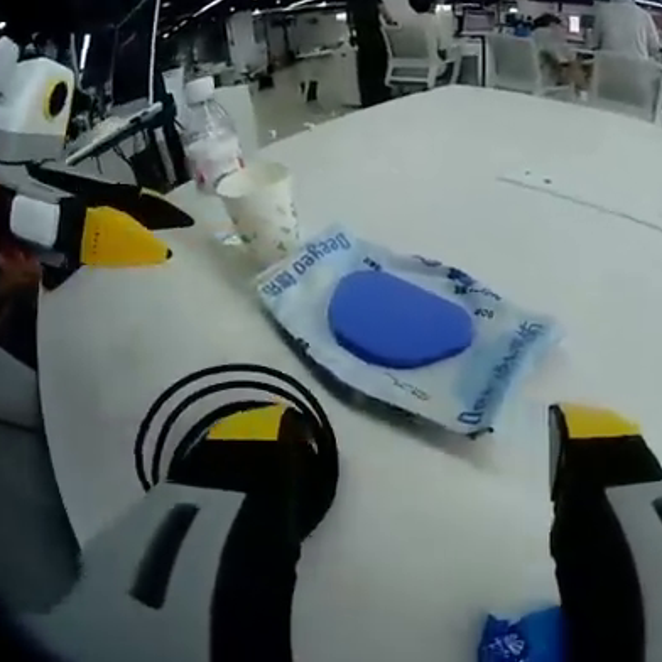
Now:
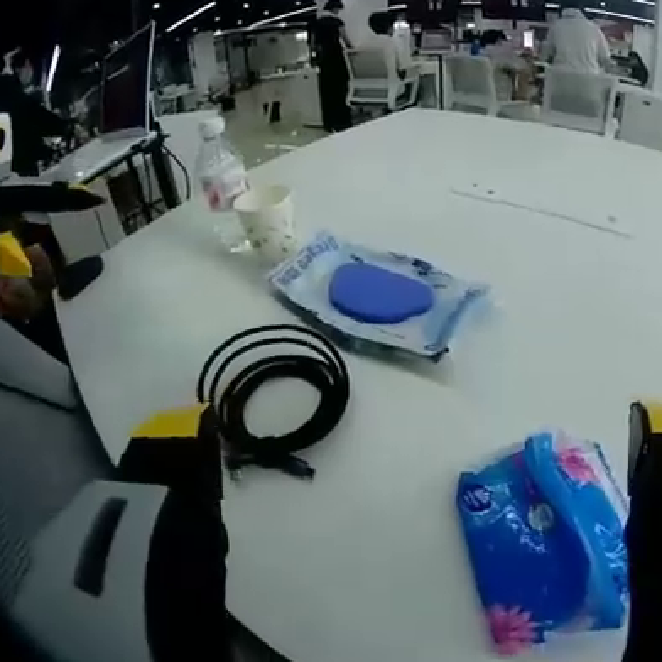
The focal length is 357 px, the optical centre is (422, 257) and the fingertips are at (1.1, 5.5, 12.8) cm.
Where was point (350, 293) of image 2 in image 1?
[356, 316]
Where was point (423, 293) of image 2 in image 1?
[458, 322]
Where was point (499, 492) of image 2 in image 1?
[541, 650]
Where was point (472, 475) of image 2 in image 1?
[505, 624]
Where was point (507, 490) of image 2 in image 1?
[553, 648]
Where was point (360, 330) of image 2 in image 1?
[365, 378]
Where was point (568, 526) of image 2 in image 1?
out of view
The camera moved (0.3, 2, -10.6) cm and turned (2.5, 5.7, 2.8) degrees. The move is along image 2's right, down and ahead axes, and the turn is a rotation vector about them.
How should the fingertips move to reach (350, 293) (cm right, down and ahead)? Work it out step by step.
In image 1: (356, 316)
Lens distortion: small
Without the rotation = (356, 316) rotated by (-2.5, -5.7, -2.8) degrees = (321, 338)
Shift in y = 338 - 293 = 45 px
Pixels from centre = 338 - 257 = 81 px
Depth = (focal length * move down - pixels from centre * move ahead) / shift = (357 * 2 - 81 * (-10.6)) / 45 = (714 - (-858.6)) / 45 = 1572.6 / 45 = 34.9 cm
Right of the camera: about -7.2 cm
Down from the camera: about 3.5 cm
From the fingertips = (right, down, depth) - fingertips = (-7.2, 3.5, 34.9) - (1.1, 5.5, 12.8) = (-8.3, -2.0, 22.1) cm
Between the fingers? no
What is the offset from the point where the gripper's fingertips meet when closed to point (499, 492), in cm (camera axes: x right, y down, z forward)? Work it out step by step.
In image 1: (541, 650)
Lens distortion: too large to triangulate
Depth by eye: about 17.2 cm
Right of the camera: about 4.4 cm
Down from the camera: about 13.7 cm
From the fingertips = (right, down, depth) - fingertips = (4.4, 13.7, 17.2) - (1.1, 5.5, 12.8) = (3.3, 8.2, 4.4) cm
Between the fingers? no
